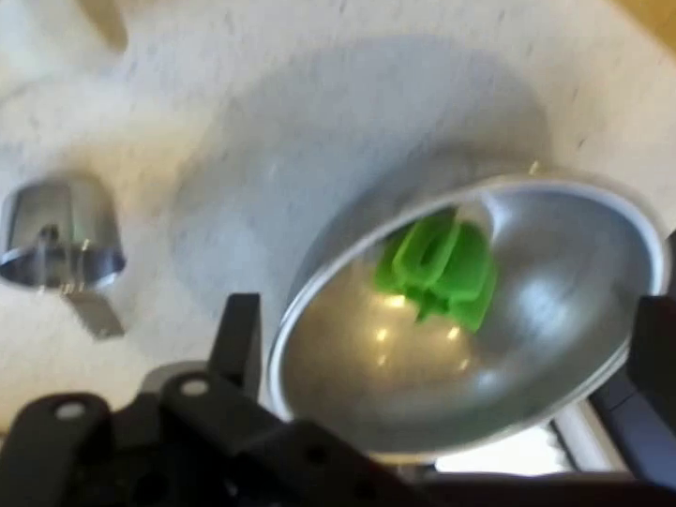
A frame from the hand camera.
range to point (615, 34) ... 12.5 inches
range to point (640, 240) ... 12.4 inches
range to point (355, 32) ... 11.4 inches
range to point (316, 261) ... 13.4 inches
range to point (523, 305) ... 15.4 inches
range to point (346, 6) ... 11.0 inches
